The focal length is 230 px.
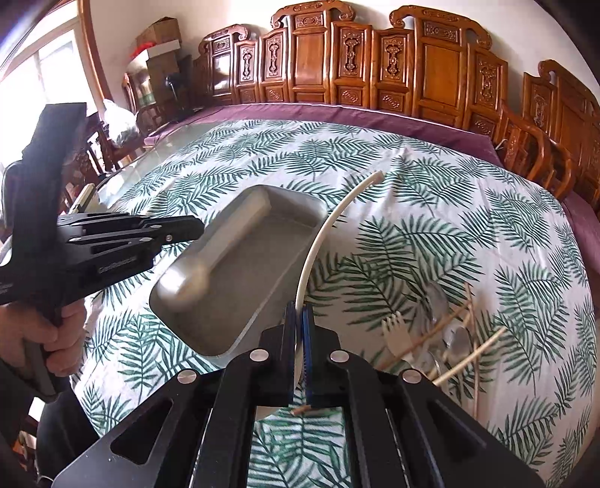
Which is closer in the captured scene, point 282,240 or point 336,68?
point 282,240

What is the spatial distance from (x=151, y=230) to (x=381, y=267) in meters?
0.235

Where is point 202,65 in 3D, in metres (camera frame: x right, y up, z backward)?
(-0.747, 1.463, -1.231)

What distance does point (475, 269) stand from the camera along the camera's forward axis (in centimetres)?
23.5

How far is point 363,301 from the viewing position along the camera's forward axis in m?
0.234

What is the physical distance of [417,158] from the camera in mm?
410

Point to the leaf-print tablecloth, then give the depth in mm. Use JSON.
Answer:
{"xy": [431, 180], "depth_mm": 357}

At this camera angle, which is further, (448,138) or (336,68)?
(336,68)

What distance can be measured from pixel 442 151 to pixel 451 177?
12.1 cm

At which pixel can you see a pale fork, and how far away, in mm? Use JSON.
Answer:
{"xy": [397, 333], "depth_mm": 206}

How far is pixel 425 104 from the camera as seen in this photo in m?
0.817

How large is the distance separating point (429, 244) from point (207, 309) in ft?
0.947

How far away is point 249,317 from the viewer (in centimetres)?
23.7

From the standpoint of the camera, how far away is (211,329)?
231mm

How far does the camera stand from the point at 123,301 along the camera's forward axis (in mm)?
265

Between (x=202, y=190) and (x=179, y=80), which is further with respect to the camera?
(x=179, y=80)

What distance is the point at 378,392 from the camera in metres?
0.061

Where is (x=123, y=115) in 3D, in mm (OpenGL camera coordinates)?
(-1359, 1070, -1151)

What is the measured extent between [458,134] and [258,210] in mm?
978
